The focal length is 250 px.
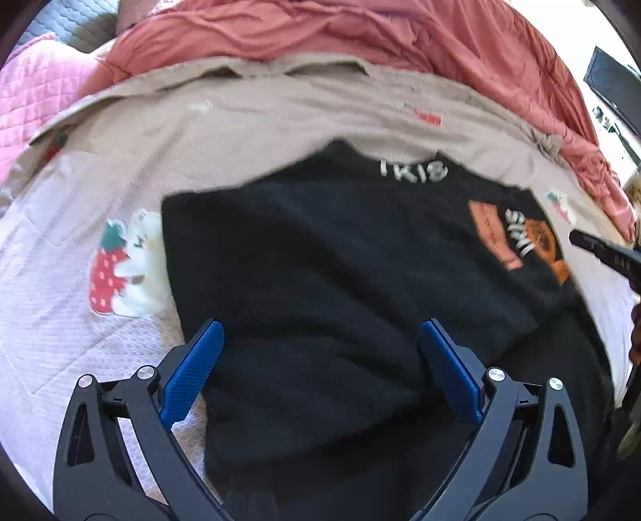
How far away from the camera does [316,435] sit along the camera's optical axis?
8.1 centimetres

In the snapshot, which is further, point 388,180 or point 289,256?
point 388,180

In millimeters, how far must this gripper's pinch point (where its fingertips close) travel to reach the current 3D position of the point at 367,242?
49

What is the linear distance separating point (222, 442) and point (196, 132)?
26.6 centimetres

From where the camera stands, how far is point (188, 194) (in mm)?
133

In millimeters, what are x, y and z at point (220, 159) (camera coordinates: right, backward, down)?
(-89, -195, -86)

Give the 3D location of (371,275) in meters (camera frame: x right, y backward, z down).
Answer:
(0.025, -0.119, 0.009)

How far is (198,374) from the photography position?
8.1 cm

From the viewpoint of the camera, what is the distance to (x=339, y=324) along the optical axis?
104 millimetres

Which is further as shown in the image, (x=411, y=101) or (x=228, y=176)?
(x=411, y=101)

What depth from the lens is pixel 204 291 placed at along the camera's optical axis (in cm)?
11.4

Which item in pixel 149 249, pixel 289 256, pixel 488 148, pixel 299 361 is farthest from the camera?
pixel 488 148

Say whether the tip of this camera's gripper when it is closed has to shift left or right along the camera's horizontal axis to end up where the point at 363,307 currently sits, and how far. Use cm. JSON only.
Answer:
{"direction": "right", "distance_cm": 2.0}

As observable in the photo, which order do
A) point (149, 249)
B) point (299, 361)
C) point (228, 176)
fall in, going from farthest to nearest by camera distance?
point (228, 176) → point (149, 249) → point (299, 361)

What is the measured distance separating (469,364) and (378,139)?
0.231 metres

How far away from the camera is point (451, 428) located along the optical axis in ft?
0.298

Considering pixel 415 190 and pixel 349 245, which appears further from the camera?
pixel 415 190

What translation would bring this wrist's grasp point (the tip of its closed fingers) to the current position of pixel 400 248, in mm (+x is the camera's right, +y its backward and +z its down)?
(46, -4, -39)

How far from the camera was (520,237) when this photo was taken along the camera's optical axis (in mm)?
178

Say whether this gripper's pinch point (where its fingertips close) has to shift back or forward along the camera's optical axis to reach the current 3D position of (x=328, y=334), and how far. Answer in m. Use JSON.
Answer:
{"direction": "back", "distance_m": 0.029}

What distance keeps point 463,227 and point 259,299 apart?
0.153 m

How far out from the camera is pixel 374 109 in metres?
0.274

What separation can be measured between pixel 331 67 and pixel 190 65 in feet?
0.767

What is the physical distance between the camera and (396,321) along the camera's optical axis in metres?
0.108

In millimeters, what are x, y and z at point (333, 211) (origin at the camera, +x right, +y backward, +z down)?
(8, -139, -26)

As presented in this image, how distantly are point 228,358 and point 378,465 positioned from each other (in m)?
0.088

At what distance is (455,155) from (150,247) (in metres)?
0.338
